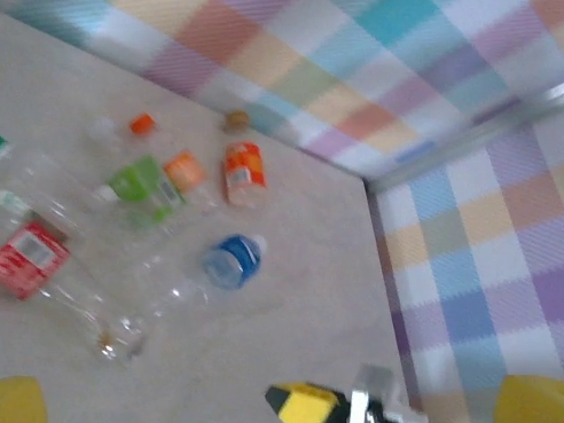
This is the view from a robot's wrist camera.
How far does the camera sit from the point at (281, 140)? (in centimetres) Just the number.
86.4
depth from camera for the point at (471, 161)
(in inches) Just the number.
36.9
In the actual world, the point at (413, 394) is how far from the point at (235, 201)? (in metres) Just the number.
0.558
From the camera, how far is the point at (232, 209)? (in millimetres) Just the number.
685
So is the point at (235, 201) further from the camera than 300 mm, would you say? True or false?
true
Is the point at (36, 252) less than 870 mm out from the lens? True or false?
true
